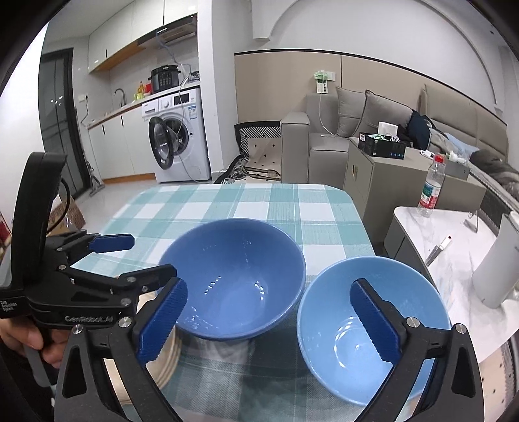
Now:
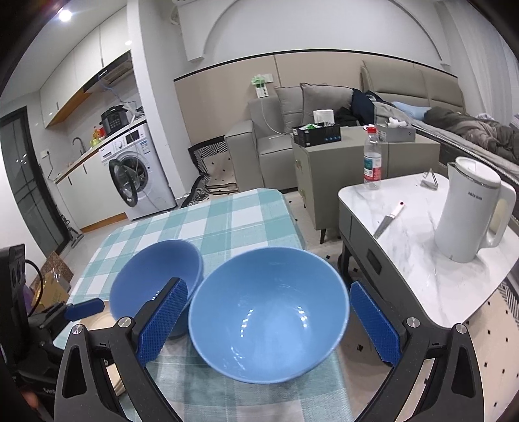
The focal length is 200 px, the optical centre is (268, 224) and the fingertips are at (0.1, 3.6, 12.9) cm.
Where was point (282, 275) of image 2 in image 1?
[384, 291]
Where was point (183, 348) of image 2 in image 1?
[242, 354]
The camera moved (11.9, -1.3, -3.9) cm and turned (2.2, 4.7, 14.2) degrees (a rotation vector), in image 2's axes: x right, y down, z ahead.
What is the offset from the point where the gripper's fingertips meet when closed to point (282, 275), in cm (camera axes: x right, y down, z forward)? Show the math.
In image 1: (384, 291)
Lens distortion: too large to triangulate
Depth ≈ 25.6 cm
Right of the camera ≈ 1.8 cm
Down from the camera ≈ 6.7 cm
Offset = (right, down, depth) - fingertips = (1.8, 6.7, 25.6) - (0.1, 3.6, 12.9) = (1.7, 3.1, 12.7) cm
Between the fingers? no
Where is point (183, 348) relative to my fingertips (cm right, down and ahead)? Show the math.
In image 1: (242, 354)
Lens distortion: too large to triangulate
Depth ≈ 23.5 cm
Right of the camera ≈ -12.8 cm
Down from the camera ≈ 18.5 cm
Offset = (right, down, depth) - fingertips = (-12.8, 18.5, 23.5) - (0.1, 3.6, 12.9) = (-12.9, 14.9, 10.6) cm
Between the fingers? no
